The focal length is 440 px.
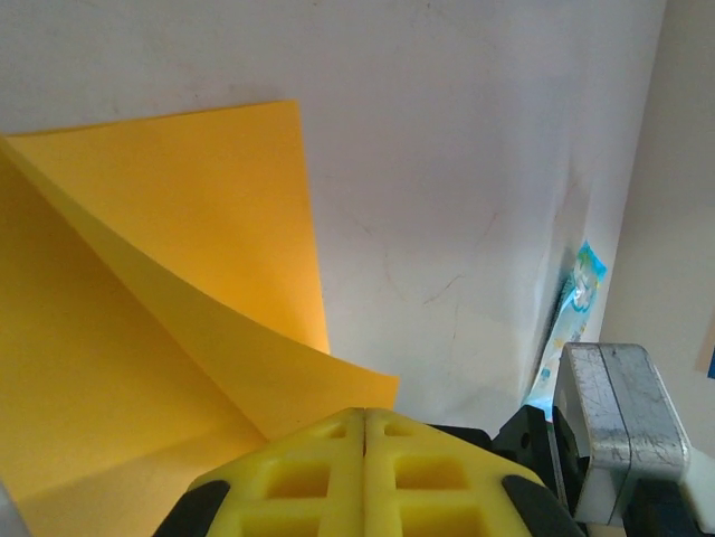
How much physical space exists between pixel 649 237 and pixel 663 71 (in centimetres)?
22.3

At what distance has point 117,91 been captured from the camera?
0.320 ft

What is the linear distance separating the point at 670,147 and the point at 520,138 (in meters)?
0.463

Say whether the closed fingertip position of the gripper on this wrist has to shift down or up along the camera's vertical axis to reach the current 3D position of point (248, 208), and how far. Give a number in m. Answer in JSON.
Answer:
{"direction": "up", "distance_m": 0.052}

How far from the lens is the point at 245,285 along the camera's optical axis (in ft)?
0.439

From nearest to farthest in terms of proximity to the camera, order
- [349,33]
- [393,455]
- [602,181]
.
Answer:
1. [393,455]
2. [349,33]
3. [602,181]

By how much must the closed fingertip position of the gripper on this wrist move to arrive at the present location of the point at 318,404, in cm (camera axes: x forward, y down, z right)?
(4.9, 0.9, -1.4)

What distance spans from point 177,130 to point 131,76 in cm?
1.5

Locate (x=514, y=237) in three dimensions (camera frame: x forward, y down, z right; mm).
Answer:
(296, -20, 105)

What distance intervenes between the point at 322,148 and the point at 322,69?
0.97 inches

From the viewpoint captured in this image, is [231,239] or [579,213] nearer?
[231,239]

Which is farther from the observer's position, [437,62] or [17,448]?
[437,62]

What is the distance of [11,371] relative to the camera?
9.2cm

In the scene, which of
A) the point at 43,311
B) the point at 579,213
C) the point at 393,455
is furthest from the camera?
the point at 579,213

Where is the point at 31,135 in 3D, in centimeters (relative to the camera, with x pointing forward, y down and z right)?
(8.7, -2.6, -6.5)

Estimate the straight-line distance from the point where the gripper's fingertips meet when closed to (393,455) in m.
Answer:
0.024

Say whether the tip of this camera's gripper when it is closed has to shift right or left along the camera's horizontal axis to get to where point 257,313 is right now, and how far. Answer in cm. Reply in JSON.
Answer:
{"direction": "left", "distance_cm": 3.3}

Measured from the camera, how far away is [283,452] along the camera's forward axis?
2.82 inches

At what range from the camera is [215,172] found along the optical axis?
0.391ft

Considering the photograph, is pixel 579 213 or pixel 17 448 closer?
pixel 17 448

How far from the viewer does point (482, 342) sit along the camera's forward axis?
0.287 m

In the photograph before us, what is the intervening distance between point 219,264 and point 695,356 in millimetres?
694

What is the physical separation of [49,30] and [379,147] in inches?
4.29

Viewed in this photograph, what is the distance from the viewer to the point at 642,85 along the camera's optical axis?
52.8 cm

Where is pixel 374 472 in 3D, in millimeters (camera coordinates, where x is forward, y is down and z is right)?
(65, 30, 2)

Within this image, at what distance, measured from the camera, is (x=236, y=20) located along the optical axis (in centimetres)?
11.6

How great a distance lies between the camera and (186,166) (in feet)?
0.370
